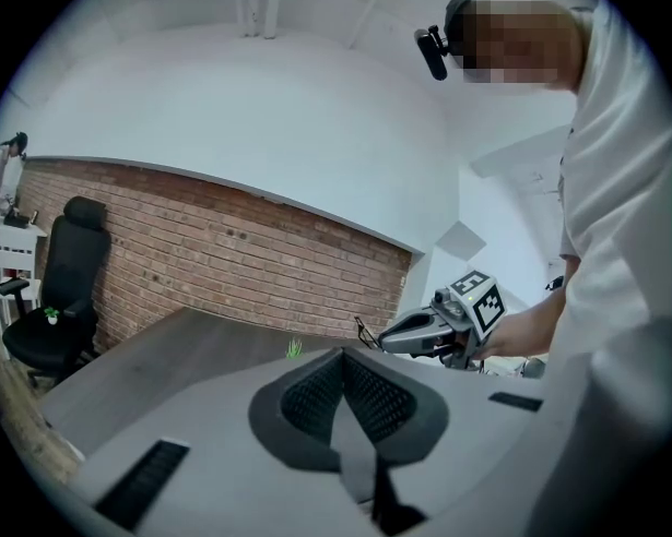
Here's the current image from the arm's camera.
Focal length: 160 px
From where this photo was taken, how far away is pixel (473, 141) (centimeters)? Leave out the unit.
79.6

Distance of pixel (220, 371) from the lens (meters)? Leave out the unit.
0.401

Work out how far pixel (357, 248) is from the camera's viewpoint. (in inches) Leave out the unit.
38.6

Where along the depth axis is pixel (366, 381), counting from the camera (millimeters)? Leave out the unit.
83

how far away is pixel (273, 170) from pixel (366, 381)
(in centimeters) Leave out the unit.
86.1

